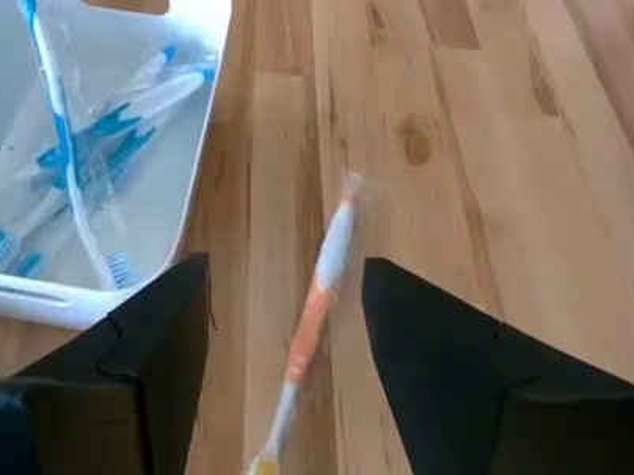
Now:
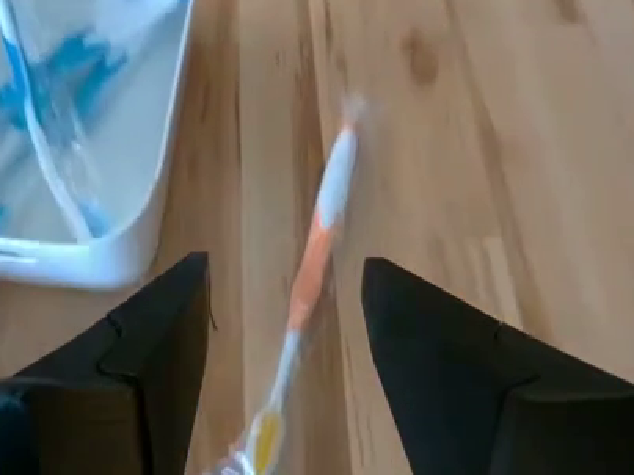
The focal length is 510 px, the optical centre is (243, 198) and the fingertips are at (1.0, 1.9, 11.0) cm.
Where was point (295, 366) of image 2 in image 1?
[291, 416]
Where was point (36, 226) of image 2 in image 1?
[67, 274]
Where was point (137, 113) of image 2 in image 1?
[160, 179]
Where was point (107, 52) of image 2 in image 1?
[138, 126]
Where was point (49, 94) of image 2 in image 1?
[87, 160]
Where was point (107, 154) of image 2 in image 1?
[133, 213]
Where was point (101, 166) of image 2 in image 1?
[127, 224]
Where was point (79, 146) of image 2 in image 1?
[109, 206]
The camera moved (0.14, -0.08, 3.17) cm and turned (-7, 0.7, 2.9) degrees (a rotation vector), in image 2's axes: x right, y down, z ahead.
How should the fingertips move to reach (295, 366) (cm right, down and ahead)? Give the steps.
Match in image 1: (291, 416)
Lens distortion: small
Without the rotation = (291, 416) rotated by (7, -0.7, -2.9) degrees = (292, 343)
Parallax in y = 343 - 366 = -23 px
Pixels from centre = 343 - 198 = 145 px
Depth = (focal length * move down - pixels from centre * move ahead) / parallax = (510 * (-0.08) - 145 * 3.17) / (-23) = (-40.8 - 459.65) / (-23) = -500.45 / (-23) = 21.8 cm
Right of the camera = (x - centre x) * depth / focal length = (295 - 243) * 21.8 / 510 = 2.2 cm
Down from the camera = (y - centre y) * depth / focal length = (366 - 198) * 21.8 / 510 = 7.2 cm
Offset = (right, down, depth) - fingertips = (2.2, 7.2, 21.8) - (1.0, 1.9, 11.0) = (1.2, 5.3, 10.8) cm
Between the fingers? no
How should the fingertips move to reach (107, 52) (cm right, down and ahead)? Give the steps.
Match in image 1: (138, 126)
Lens distortion: small
Without the rotation = (138, 126) rotated by (7, -0.7, -2.9) degrees = (124, 67)
Parallax in x = 124 - 107 = 17 px
Pixels from centre = 124 - 243 = -119 px
Depth = (focal length * move right - pixels from centre * move ahead) / parallax = (510 * 0.14 - (-119) * 3.17) / 17 = (71.4 - (-377.23)) / 17 = 448.63 / 17 = 26.4 cm
Right of the camera = (x - centre x) * depth / focal length = (107 - 243) * 26.4 / 510 = -7.0 cm
Down from the camera = (y - centre y) * depth / focal length = (52 - 198) * 26.4 / 510 = -7.6 cm
Offset = (right, down, depth) - fingertips = (-7.0, -7.6, 26.4) - (1.0, 1.9, 11.0) = (-8.0, -9.5, 15.4) cm
Between the fingers? no
